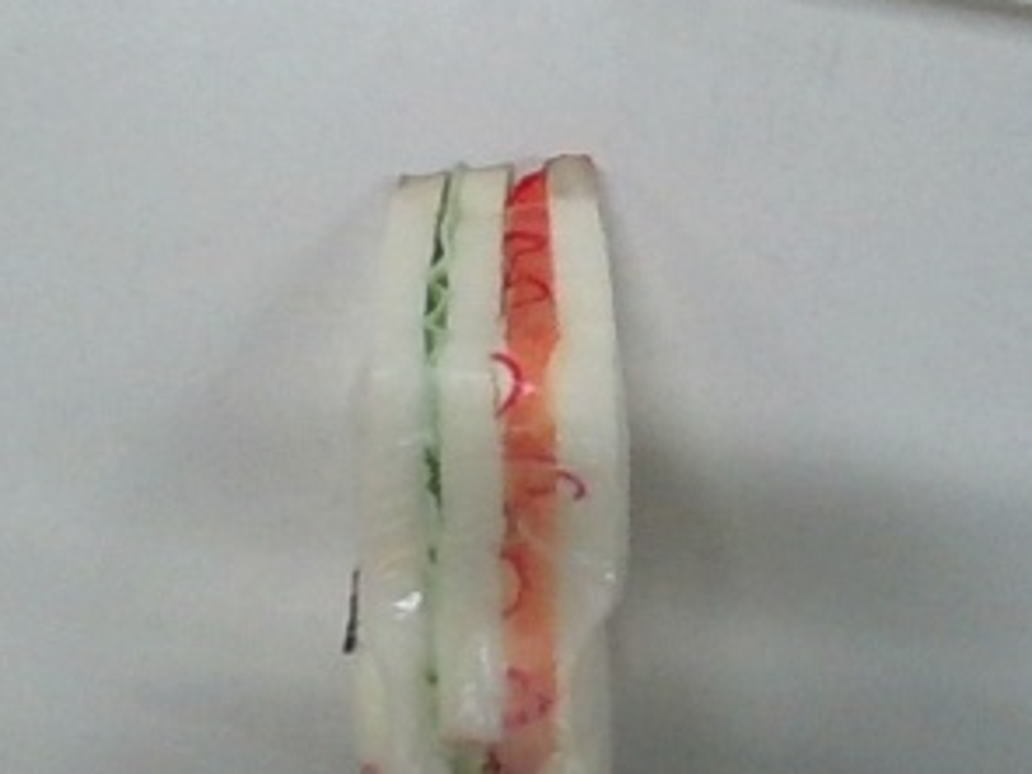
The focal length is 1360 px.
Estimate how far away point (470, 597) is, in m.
0.26
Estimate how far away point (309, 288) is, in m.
0.31
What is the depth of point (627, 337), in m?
0.31
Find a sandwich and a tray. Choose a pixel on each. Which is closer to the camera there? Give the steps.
Sandwich: at (495, 495), depth ~ 26.0 cm
Tray: at (1012, 439), depth ~ 31.7 cm
Comparison: 26.0 < 31.7
Answer: sandwich
